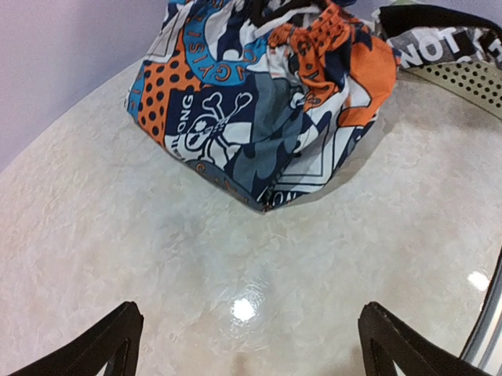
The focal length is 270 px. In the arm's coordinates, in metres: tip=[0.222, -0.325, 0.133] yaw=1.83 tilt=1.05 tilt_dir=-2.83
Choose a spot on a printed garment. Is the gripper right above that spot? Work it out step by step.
Printed garment: pixel (263, 107)
Spot straight below the gripper: (265, 336)
Offset right in the picture: about 0.007 m
Offset up in the picture: about 0.195 m
Picture right, in the arm's axes = (cos(yaw), sin(yaw)) = (cos(1.83), sin(1.83)) = (-0.256, 0.967)
Picture up, in the arm's axes = (-sin(yaw), cos(yaw)) = (-0.967, -0.256)
Move = offset right * picture right + offset up * picture up = 0.007 * (-0.256, 0.967) + 0.195 * (-0.967, -0.256) = (-0.190, -0.043) m
Target = tip + move = (0.222, -0.325) + (-0.190, -0.043) = (0.032, -0.368) m
Distance to move = sqrt((-0.190)^2 + (-0.043)^2) = 0.195 m
Lined up (within 0.02 m)? 0.195 >= 0.02, so no
